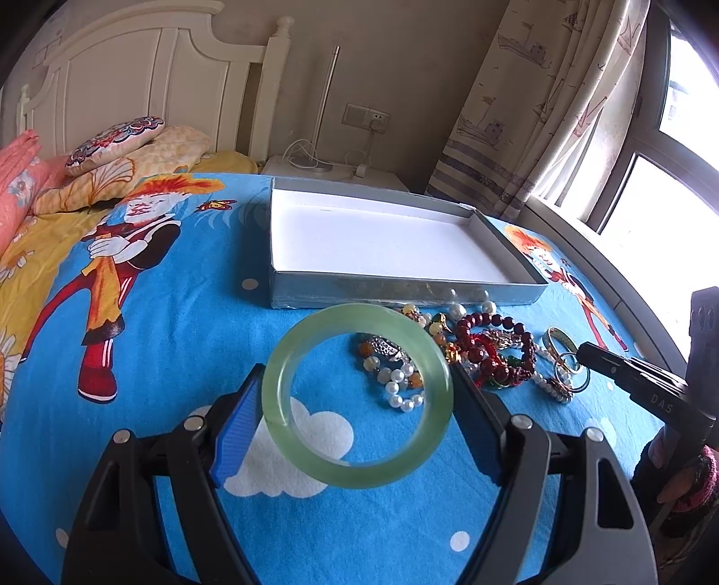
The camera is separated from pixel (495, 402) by 82 millimetres.
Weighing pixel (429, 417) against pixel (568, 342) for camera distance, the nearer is pixel (429, 417).
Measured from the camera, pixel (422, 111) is 910 millimetres away.
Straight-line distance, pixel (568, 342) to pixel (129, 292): 416 millimetres.
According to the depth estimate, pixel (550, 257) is 447 millimetres from the camera.
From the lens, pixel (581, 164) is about 596 millimetres away.
